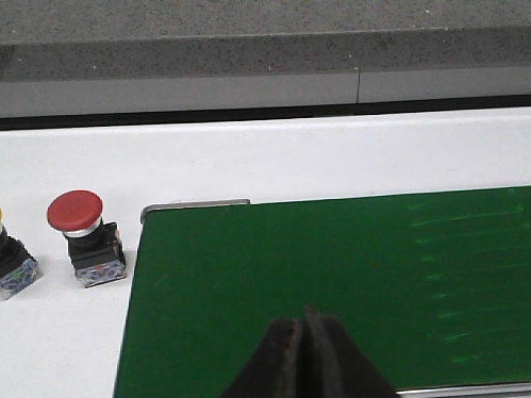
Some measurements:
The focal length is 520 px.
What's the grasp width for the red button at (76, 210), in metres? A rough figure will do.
0.04 metres
